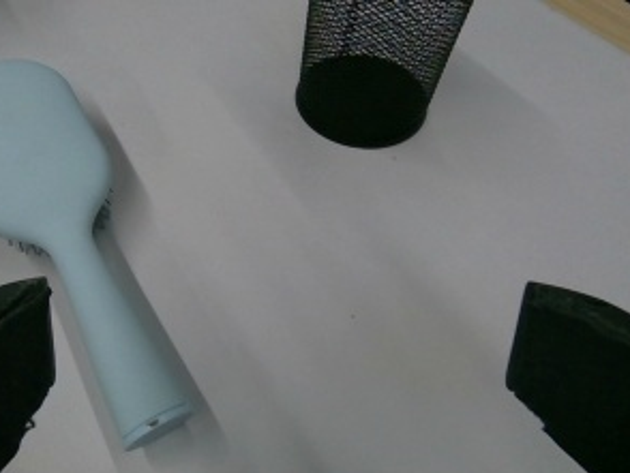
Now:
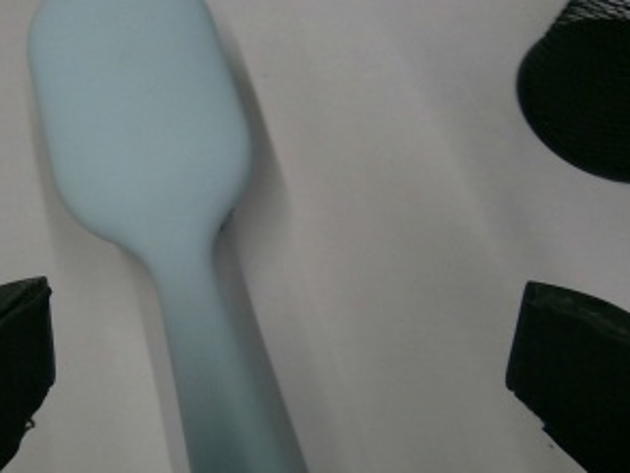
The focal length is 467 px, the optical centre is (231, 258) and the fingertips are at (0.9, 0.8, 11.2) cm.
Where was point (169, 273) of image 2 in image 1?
[63, 249]
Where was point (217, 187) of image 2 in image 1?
[89, 187]
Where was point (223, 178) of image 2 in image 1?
[92, 181]
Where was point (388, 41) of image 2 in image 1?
[206, 90]
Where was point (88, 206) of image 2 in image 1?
out of view
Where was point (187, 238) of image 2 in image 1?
[73, 224]
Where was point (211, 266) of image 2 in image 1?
[93, 242]
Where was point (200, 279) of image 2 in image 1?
[85, 249]
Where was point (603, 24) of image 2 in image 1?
[332, 61]
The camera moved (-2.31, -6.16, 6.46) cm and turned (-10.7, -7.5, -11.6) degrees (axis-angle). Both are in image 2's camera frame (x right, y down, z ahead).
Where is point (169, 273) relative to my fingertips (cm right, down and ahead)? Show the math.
In image 1: (63, 249)
Lens distortion: small
With the camera's turn undone = (63, 249) rotated by (10.7, 7.5, 11.6) degrees = (139, 135)
Parallax in y = 135 − 273 = -138 px
Pixels from centre = 135 − 258 = -123 px
Depth = (focal length × move down − pixels from centre × move ahead) ÷ parallax = (467 × (-6.16) − (-123) × 6.46) ÷ (-138) = (-2876.72 − (-794.58)) ÷ (-138) = -2082.14 ÷ (-138) = 15.1 cm
Right of the camera = (x − centre x) × depth ÷ focal length = (169 − 231) × 15.1 ÷ 467 = -2.0 cm
Down from the camera = (y − centre y) × depth ÷ focal length = (273 − 258) × 15.1 ÷ 467 = 0.5 cm
From the fingertips = (right, down, depth) − fingertips = (-2.0, 0.5, 15.1) − (0.9, 0.8, 11.2) = (-2.9, -0.3, 3.9) cm
Would the fingertips close on that exact spot? no
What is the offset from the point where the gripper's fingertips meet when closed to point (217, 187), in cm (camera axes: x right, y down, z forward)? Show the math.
In image 1: (89, 187)
Lens distortion: small
With the camera's turn undone = (89, 187) rotated by (10.7, 7.5, 11.6) degrees = (174, 76)
Parallax in y = 76 − 187 = -111 px
Pixels from centre = 76 − 258 = -182 px
Depth = (focal length × move down − pixels from centre × move ahead) ÷ parallax = (467 × (-6.16) − (-182) × 6.46) ÷ (-111) = (-2876.72 − (-1175.72)) ÷ (-111) = -1701 ÷ (-111) = 15.3 cm
Right of the camera = (x − centre x) × depth ÷ focal length = (217 − 231) × 15.3 ÷ 467 = -0.5 cm
Down from the camera = (y − centre y) × depth ÷ focal length = (187 − 258) × 15.3 ÷ 467 = -2.3 cm
From the fingertips = (right, down, depth) − fingertips = (-0.5, -2.3, 15.3) − (0.9, 0.8, 11.2) = (-1.4, -3.1, 4.1) cm
Would the fingertips close on that exact spot? no
